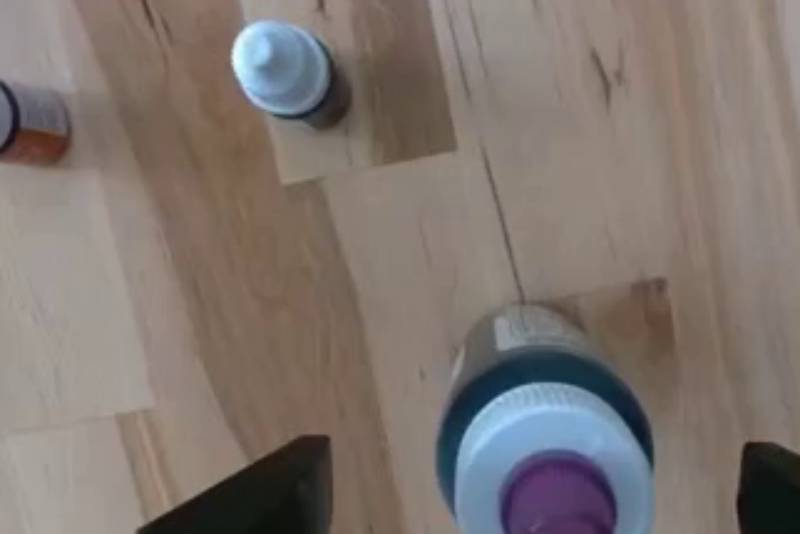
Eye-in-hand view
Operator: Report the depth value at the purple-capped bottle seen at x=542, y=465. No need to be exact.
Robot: 4 inches from the camera.
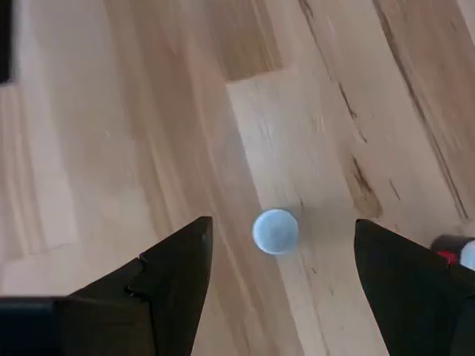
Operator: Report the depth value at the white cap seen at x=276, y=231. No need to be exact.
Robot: 5 inches from the camera.
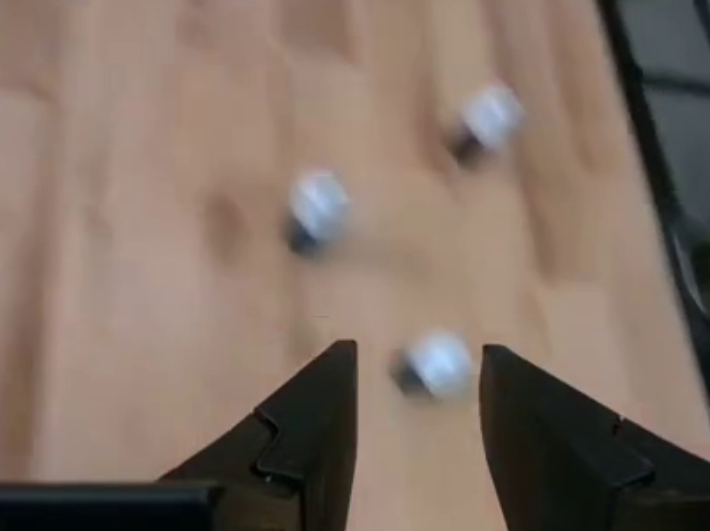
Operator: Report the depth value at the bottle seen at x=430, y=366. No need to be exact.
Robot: 9 inches from the camera.
